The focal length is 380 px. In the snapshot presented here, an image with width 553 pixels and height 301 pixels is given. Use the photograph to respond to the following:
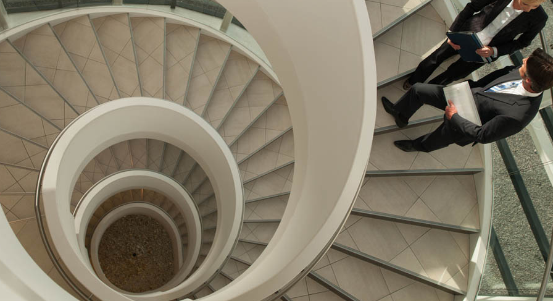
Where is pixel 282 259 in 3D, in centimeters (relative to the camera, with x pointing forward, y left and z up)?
(359, -5, -102)

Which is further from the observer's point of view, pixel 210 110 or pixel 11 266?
pixel 210 110

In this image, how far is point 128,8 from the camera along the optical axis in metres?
5.91

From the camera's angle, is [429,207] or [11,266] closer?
[11,266]

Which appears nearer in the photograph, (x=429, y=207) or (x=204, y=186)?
(x=429, y=207)

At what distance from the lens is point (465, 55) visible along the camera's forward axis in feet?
12.4

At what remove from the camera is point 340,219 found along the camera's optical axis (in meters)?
3.12

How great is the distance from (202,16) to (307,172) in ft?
12.6

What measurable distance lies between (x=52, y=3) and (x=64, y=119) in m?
1.60

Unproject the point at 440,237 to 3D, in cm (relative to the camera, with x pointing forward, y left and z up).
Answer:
(466, -196, -104)

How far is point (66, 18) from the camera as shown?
215 inches

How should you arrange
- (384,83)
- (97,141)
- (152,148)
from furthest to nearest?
1. (152,148)
2. (97,141)
3. (384,83)

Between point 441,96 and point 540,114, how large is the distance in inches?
44.8

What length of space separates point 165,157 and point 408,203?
5538mm

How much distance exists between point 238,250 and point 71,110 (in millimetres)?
3517

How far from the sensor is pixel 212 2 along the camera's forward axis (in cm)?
609

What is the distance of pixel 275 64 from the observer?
13.2ft

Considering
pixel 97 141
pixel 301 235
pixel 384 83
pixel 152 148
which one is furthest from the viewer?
pixel 152 148

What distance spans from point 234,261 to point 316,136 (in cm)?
375

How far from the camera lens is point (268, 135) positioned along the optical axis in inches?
268

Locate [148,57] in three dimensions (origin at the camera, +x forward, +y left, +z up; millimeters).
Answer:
(6308, 2159, 1570)

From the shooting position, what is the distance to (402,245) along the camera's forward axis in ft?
15.1

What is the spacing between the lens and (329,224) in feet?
10.2
